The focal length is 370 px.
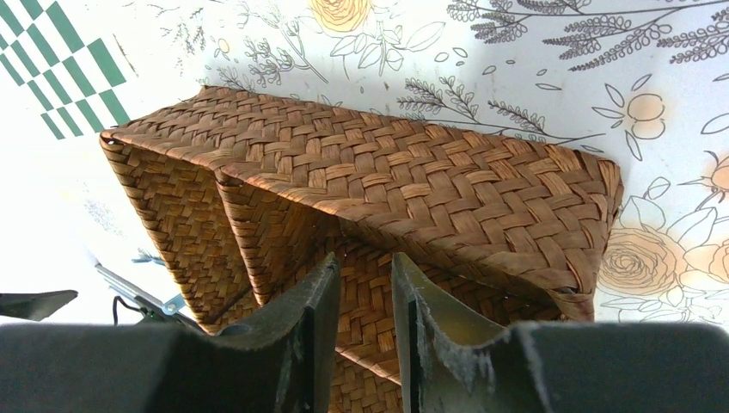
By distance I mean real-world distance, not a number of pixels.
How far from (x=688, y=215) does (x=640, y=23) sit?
75mm

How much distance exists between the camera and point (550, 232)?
0.383ft

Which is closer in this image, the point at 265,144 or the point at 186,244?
the point at 265,144

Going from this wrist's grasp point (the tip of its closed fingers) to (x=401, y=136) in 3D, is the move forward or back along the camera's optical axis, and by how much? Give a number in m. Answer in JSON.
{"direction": "forward", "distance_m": 0.024}

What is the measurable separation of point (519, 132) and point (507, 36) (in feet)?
0.130

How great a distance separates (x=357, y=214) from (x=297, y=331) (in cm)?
6.4

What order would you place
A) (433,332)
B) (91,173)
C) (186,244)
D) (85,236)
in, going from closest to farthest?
(433,332) < (186,244) < (91,173) < (85,236)

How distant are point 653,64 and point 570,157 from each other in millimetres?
40

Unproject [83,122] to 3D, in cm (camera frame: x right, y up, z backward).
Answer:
(-32.8, 10.2, -42.4)

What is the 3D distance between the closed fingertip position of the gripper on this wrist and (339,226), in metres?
0.110

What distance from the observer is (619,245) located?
0.163 m

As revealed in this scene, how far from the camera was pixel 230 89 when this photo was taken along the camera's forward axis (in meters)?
0.244

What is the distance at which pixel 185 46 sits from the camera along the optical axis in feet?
0.816

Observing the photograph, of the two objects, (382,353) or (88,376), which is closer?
(88,376)

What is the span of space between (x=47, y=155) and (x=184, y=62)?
512 mm

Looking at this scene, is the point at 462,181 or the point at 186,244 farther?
the point at 186,244

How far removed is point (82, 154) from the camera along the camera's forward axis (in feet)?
1.626

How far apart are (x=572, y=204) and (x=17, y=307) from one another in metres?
0.671

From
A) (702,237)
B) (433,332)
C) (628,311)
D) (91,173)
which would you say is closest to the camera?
(433,332)

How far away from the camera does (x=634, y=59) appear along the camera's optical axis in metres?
0.124

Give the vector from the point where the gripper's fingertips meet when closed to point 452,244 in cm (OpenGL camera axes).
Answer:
(2.7, 0.8, 3.5)

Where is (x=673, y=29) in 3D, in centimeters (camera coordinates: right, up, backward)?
(9.6, 5.7, -11.5)

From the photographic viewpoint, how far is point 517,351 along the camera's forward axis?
3.4 centimetres

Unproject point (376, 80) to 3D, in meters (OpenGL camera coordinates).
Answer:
(0.004, 0.064, -0.184)

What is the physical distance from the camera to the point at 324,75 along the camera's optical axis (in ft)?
0.654

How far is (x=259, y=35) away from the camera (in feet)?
0.685

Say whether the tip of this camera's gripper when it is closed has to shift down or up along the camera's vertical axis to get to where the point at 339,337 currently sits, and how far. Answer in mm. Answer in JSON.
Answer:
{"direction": "down", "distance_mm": 50}
